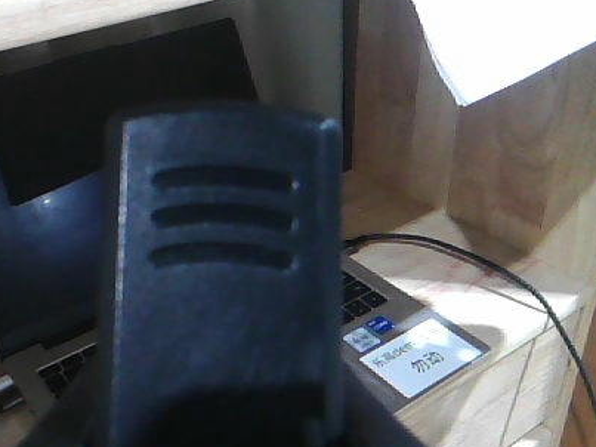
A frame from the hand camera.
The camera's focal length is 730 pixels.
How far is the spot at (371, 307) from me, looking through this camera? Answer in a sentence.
In this image, the depth of the spot at (371, 307) is roughly 625 millimeters.
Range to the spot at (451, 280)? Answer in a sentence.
In this image, the depth of the spot at (451, 280) is roughly 675 millimeters.
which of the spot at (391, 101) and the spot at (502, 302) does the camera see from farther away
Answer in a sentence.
Ranking the spot at (391, 101) and the spot at (502, 302) by depth, the farther comes out as the spot at (391, 101).
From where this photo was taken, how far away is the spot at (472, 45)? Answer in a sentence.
From the lens, the spot at (472, 45) is about 338 millimeters away.
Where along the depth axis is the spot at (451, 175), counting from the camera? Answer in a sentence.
The distance between the lens and the spot at (451, 175) is 758 millimeters.
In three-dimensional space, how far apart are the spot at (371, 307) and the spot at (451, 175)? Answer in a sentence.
A string stretched from the spot at (371, 307) to the spot at (451, 175) would measure 200 millimeters.
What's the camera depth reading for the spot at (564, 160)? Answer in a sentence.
In this image, the depth of the spot at (564, 160) is roughly 645 millimeters.
